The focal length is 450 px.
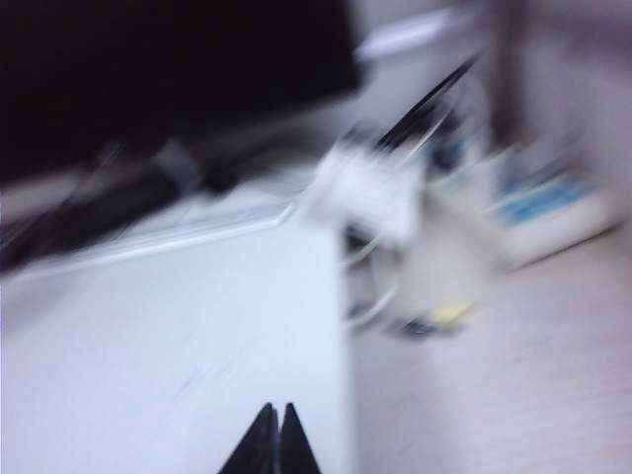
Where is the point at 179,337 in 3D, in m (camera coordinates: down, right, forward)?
(0.072, -0.101, 0.319)

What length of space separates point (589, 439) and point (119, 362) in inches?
11.61

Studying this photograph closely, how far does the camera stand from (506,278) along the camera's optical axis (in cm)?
38.3

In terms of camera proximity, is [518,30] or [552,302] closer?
[552,302]

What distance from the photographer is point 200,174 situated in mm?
563

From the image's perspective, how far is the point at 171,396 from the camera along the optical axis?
26.9cm

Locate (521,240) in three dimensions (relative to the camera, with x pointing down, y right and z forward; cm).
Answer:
(0.4, 16.7, 37.6)

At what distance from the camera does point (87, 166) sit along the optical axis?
48.1 cm

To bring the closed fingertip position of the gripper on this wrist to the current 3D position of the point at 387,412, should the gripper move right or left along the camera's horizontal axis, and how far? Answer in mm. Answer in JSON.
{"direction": "right", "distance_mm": 53}

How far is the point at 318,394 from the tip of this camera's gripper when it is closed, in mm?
157

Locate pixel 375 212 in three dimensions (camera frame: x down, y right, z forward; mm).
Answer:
(-21, 51, 422)

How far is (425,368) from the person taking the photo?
322 mm

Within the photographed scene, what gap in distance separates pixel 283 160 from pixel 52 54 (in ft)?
0.917

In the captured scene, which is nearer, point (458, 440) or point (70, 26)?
point (458, 440)

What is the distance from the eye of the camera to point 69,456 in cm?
24.8

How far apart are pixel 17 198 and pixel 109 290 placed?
0.415 meters

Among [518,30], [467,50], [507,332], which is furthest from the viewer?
[467,50]

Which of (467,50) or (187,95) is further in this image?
(467,50)

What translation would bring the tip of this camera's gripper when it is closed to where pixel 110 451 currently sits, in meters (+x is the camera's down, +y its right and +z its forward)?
(0.080, -0.106, 0.149)

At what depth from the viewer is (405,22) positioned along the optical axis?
61.5 cm

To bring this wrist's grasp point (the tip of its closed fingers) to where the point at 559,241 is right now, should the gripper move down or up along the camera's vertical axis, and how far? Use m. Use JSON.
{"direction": "up", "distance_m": 0.032}

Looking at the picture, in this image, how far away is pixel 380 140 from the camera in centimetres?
62.7

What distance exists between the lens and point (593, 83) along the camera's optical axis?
1.328 ft

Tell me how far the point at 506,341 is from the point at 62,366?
318 mm

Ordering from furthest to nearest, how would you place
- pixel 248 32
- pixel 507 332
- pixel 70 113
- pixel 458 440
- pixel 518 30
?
pixel 518 30 → pixel 70 113 → pixel 248 32 → pixel 507 332 → pixel 458 440

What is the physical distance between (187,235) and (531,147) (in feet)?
1.191

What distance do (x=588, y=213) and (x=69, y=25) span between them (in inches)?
19.22
